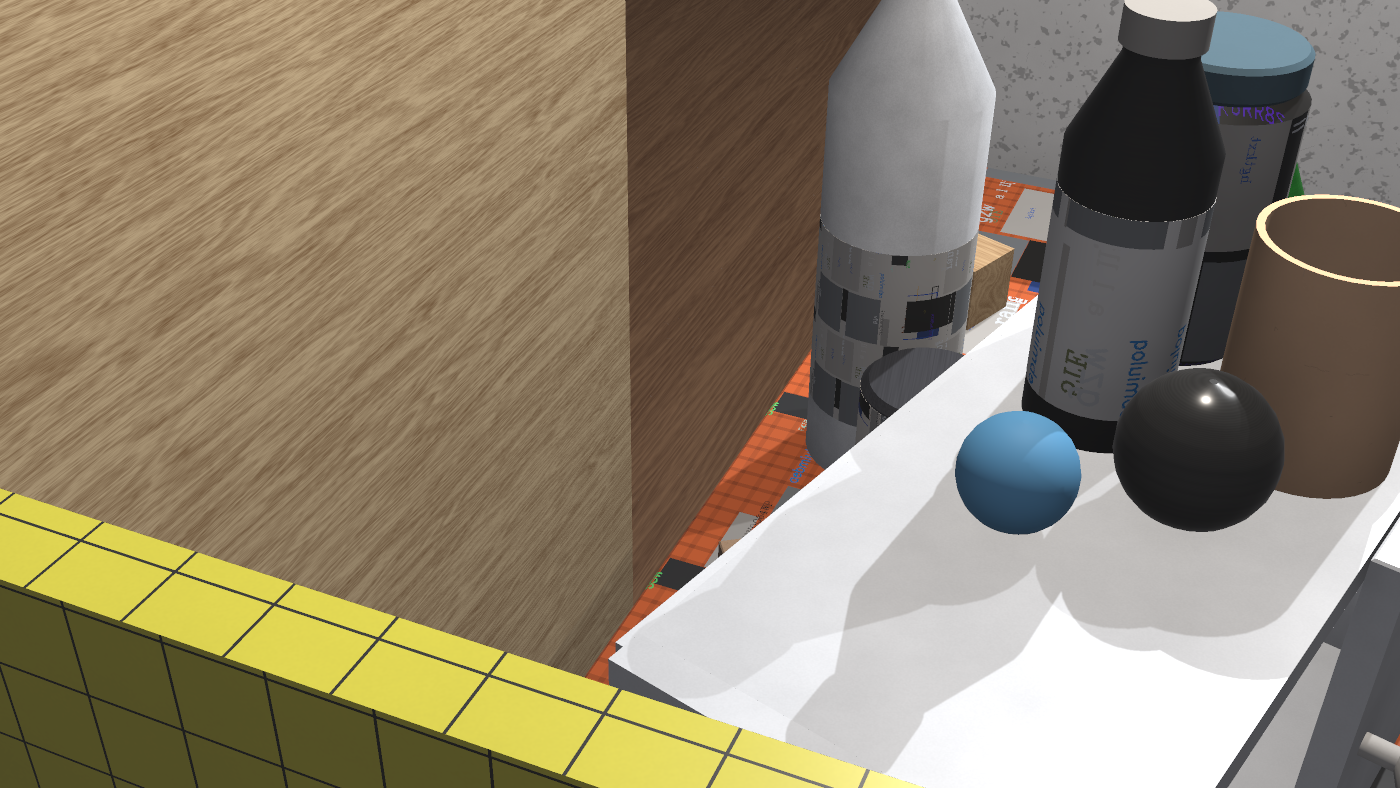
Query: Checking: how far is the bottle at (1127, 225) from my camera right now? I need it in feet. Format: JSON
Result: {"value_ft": 1.7}
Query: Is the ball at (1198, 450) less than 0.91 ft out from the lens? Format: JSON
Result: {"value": false}
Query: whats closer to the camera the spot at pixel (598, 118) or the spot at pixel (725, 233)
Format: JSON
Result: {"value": "spot at pixel (598, 118)"}
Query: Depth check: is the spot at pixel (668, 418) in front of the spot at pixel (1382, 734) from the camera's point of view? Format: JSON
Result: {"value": false}
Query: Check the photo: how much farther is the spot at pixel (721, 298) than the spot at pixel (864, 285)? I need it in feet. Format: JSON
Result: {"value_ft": 6.4}
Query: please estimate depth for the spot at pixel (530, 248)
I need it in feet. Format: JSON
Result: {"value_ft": 4.2}
